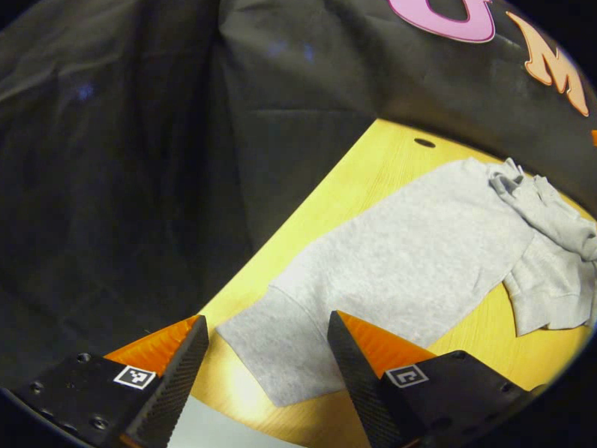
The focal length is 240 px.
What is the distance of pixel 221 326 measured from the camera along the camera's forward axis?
0.15 m

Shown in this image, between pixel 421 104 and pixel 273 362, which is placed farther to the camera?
pixel 421 104

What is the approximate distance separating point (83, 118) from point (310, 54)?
0.53 metres

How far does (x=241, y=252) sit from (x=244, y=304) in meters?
0.75

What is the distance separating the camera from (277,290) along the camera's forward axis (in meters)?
0.17

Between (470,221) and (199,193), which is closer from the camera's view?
(470,221)

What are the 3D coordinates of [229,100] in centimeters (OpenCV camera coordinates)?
(-17.4, -37.4, 54.5)

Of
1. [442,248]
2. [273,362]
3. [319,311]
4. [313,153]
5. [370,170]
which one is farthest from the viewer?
[313,153]

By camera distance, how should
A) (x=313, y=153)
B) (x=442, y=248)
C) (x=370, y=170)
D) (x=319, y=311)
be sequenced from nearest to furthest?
(x=319, y=311) < (x=442, y=248) < (x=370, y=170) < (x=313, y=153)

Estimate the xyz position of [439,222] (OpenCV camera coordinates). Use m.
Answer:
(0.168, -0.001, 0.250)

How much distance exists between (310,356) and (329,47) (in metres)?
0.67

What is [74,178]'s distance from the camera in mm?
220

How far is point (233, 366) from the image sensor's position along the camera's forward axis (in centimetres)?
12.5

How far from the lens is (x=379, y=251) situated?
0.700ft

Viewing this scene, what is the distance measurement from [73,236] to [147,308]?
1.028ft

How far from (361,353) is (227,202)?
0.68m

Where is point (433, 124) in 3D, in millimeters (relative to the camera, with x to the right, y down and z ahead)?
(379, -298, 527)

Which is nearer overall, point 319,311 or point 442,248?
point 319,311

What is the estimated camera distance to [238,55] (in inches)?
17.95

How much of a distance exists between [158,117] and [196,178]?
8.77 inches

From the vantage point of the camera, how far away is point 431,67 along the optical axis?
1.317 feet

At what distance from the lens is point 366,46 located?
42.0 cm

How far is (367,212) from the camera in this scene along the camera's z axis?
0.837 ft
